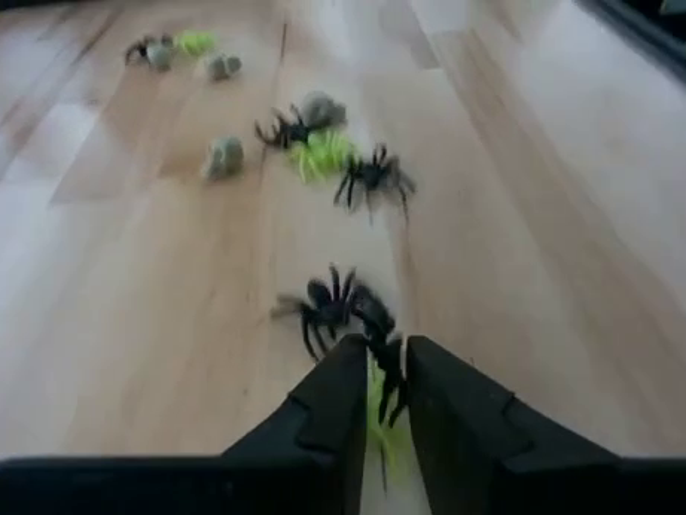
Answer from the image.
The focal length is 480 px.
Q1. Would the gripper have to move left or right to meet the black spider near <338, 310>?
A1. left

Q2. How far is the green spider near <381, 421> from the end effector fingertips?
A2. 0.015 meters

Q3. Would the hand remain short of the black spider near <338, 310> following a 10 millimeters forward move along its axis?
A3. yes

